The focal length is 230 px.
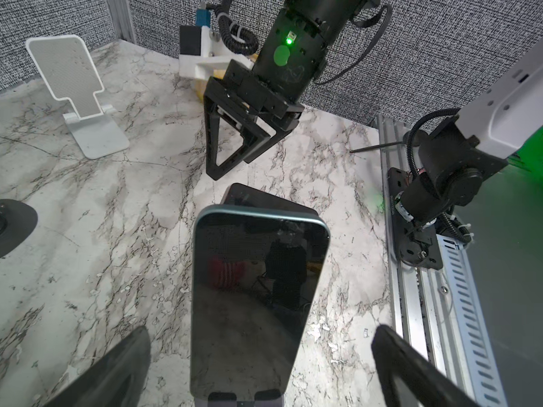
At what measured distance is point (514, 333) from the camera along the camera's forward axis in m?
0.32

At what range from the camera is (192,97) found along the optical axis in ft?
1.62

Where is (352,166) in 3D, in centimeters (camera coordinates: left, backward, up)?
(-16.2, -46.8, 6.9)

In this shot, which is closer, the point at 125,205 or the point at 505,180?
the point at 125,205

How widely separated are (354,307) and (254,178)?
0.766ft

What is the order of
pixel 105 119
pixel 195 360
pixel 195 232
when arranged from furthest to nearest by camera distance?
pixel 105 119 > pixel 195 360 > pixel 195 232

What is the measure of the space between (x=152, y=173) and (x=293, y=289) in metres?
0.31

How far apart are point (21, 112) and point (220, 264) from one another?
49.6cm

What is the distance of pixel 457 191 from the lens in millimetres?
315

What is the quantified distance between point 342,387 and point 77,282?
30.5cm

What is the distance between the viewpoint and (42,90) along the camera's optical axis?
1.331ft

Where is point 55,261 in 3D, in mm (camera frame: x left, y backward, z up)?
(248, -246, -62)

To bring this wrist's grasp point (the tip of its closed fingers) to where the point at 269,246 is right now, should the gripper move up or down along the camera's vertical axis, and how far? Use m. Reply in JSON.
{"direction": "up", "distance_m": 0.032}

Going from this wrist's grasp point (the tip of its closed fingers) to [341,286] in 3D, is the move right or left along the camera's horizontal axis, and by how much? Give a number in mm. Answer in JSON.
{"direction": "right", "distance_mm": 99}

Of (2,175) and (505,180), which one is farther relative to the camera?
(505,180)

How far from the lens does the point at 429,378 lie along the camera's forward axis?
66 mm

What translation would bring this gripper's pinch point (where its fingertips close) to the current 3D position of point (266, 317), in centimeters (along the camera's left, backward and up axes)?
(-0.2, -4.2, -1.1)

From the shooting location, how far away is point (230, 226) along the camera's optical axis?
0.359 ft

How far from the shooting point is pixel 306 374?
9.38 inches

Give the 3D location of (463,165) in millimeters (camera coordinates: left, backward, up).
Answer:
(-241, -301, 45)

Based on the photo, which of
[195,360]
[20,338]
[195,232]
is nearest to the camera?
[195,232]

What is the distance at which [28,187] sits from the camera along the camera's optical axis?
0.29 m

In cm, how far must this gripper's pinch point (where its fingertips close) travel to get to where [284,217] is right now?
5.2

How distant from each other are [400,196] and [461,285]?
14.9 centimetres

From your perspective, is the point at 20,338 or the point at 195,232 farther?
the point at 20,338

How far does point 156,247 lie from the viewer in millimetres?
282

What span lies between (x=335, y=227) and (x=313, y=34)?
0.806ft
